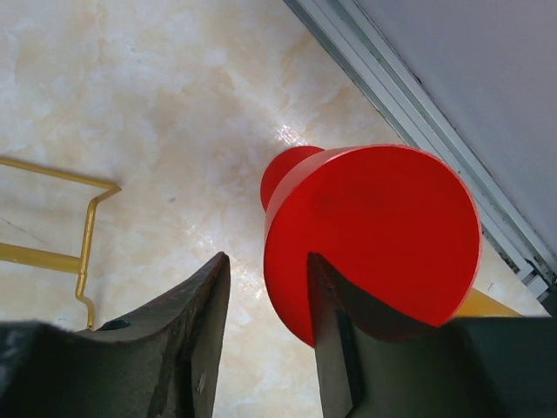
Q1. Which is at less depth: pixel (120, 36) or pixel (175, 352)? Answer in a sentence.
A1. Pixel (175, 352) is closer to the camera.

Q2. what depth is pixel (110, 86) at
Measure in centimetres. Answer in a sentence.
A2. I'd say 25.3 centimetres.

Q3. Order pixel (138, 50) and pixel (313, 270) by distance to the camera: which is closest? Answer in a sentence.
A3. Pixel (313, 270) is nearer the lens.

